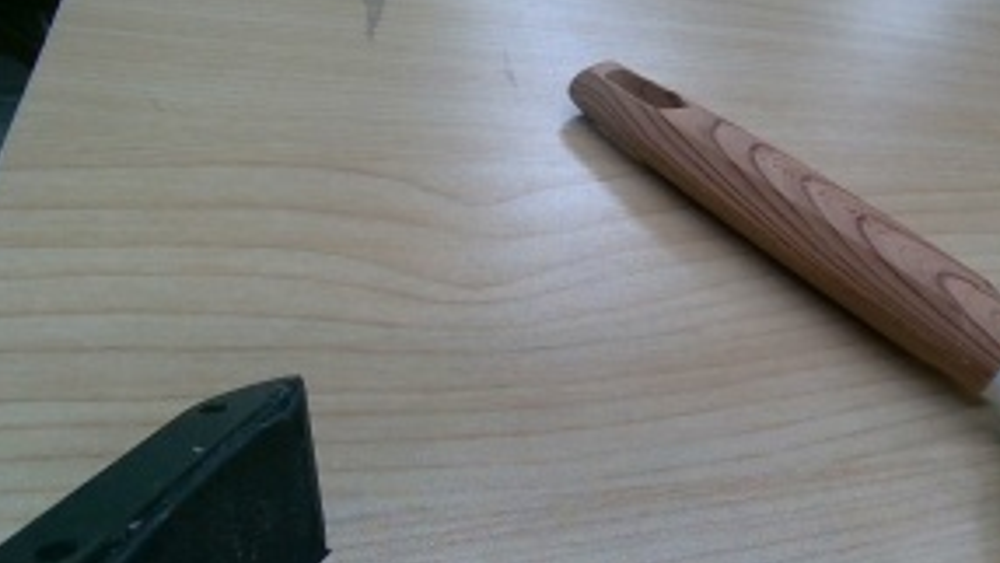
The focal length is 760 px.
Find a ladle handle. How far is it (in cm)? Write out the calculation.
Position in the image: (809, 225)
Opposite edges: (774, 262), (828, 180)
Apparent span = sqrt((828 - 774)**2 + (262 - 180)**2) = 98 px
Physical span ~ 2.0 cm
Distance = focal length * physical span / apparent span = 760 * 2.0 / 98 = 15.5 cm
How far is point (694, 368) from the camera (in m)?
0.15
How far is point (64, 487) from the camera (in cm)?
11.1
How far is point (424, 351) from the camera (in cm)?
13.8
